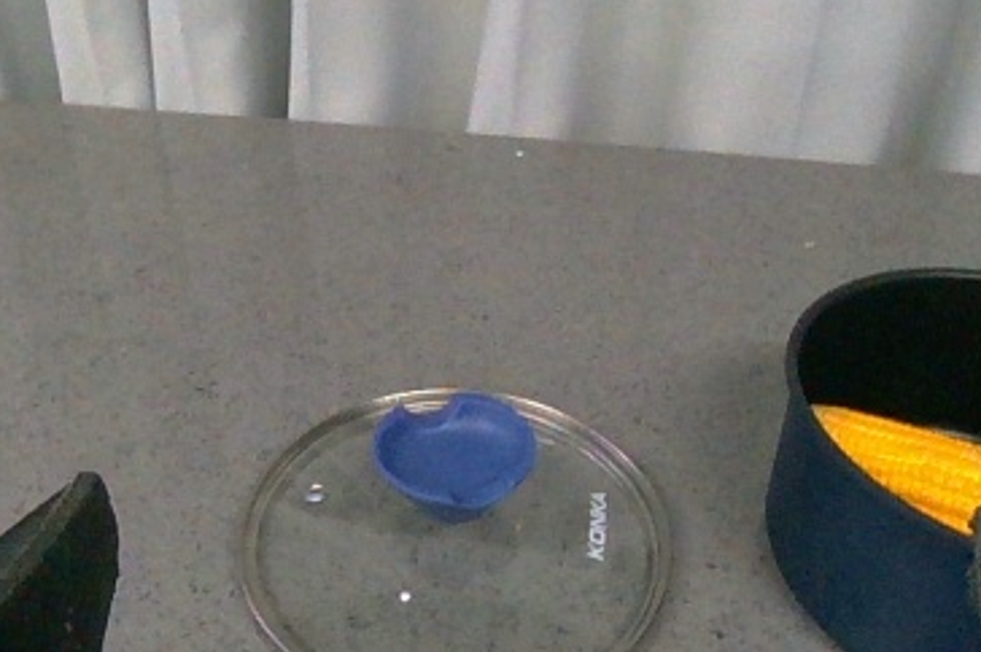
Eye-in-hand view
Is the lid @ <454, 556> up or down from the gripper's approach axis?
down
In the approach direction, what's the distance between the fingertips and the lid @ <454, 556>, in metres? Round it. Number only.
0.23
